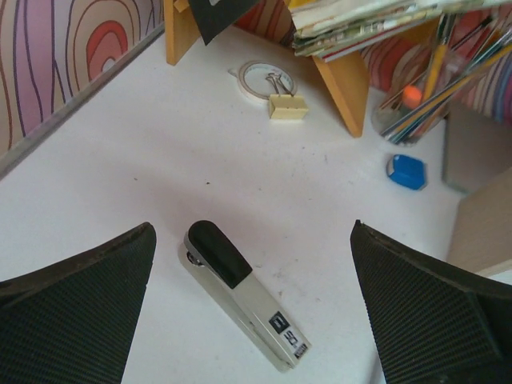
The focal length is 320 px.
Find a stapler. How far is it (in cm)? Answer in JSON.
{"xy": [212, 260], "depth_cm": 26.0}
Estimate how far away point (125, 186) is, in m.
0.34
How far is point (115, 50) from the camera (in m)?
0.49
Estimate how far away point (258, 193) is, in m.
0.37
